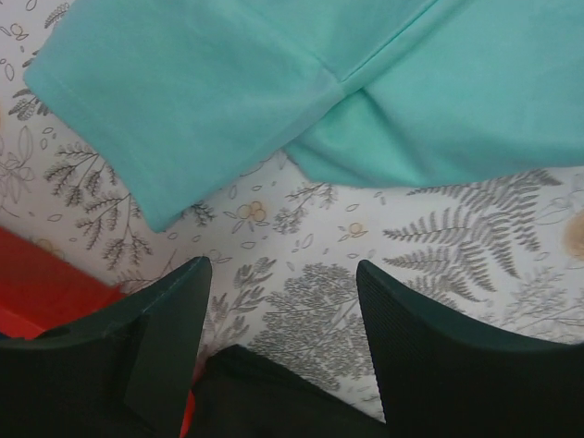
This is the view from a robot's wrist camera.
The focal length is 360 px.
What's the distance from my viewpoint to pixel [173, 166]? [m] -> 0.206 meters.
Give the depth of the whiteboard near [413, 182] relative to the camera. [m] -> Not in frame.
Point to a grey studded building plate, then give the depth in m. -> Can't see any grey studded building plate.
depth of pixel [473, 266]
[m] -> 0.246 meters.
